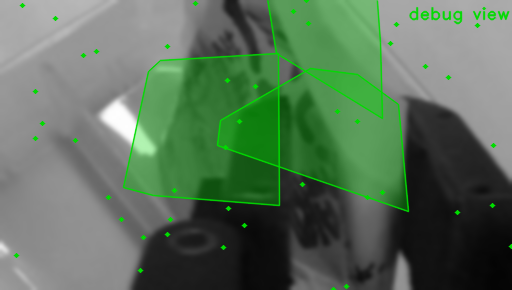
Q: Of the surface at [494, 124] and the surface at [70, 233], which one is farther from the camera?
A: the surface at [494, 124]
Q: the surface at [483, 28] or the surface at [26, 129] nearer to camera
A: the surface at [26, 129]
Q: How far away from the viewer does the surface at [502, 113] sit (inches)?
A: about 9.9 inches
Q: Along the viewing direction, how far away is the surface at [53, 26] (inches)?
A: about 8.9 inches
